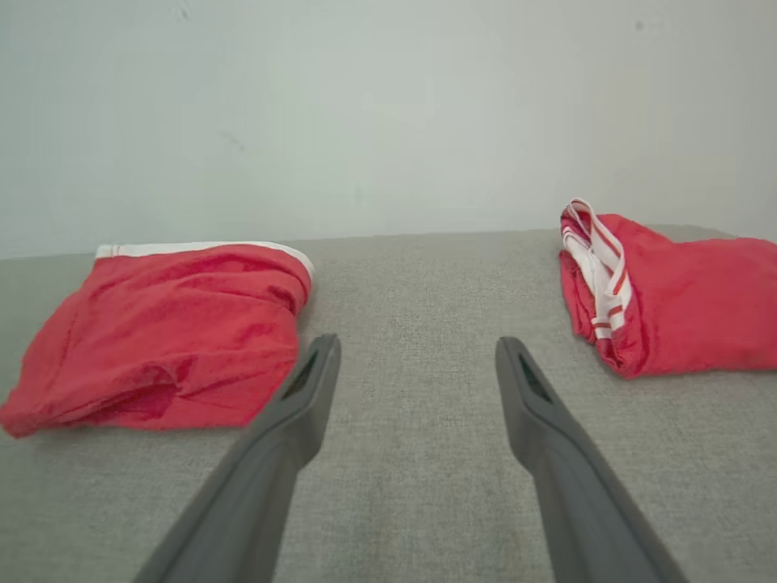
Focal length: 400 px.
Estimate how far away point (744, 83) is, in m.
0.500
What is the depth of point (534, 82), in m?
0.513
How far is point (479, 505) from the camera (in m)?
0.171
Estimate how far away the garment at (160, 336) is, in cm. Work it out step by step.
Actual size ≈ 15.2 cm
Opposite edges: (32, 343), (295, 329)
Apparent size = √((295 − 32)² + (343 − 329)²) = 263 px
Depth = focal length × actual size / apparent size = 400 × 15.2 / 263 = 23.1 cm
